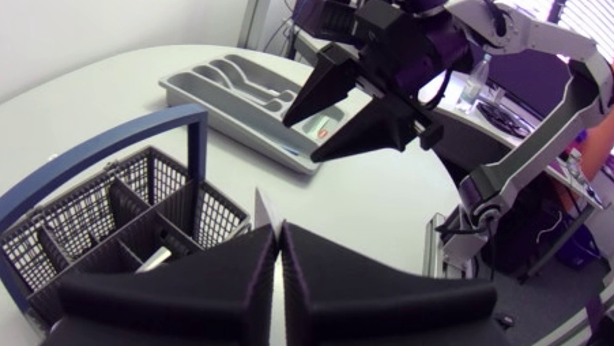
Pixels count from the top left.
Question: What distance is point x=264, y=113 from the camera at?
A: 599 mm
B: 286 mm
Answer: A

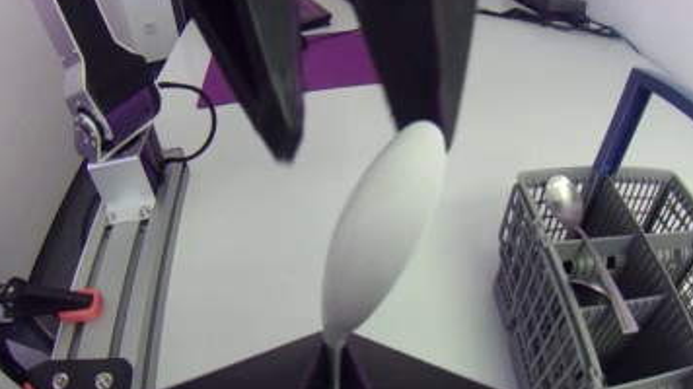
Question: What distance is point x=168, y=0 from the camera at?
A: 11367 mm
B: 1088 mm
C: 5200 mm
D: 2379 mm
Answer: D

